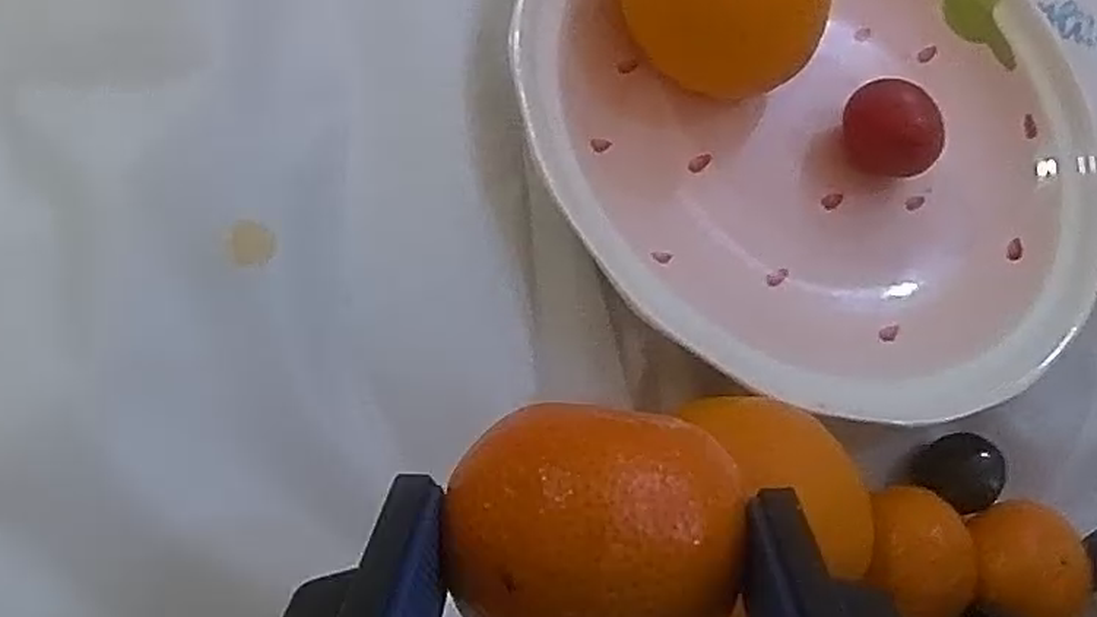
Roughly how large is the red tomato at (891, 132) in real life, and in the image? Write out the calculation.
Physical size: about 3.0 cm
Endpoints: (891, 78), (891, 179)
Size in the image = 179 - 78 = 101 px
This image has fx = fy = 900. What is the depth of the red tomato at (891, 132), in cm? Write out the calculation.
Depth = focal length * physical size / size in the image = 900 * 3.0 / 101 = 26.7 cm
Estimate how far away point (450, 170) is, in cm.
22.6
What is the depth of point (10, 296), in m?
0.175
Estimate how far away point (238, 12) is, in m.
0.209
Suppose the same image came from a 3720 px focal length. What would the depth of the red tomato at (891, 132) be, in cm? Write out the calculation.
Depth = focal length * physical size / size in the image = 3720 * 3.0 / 101 = 110.5 cm
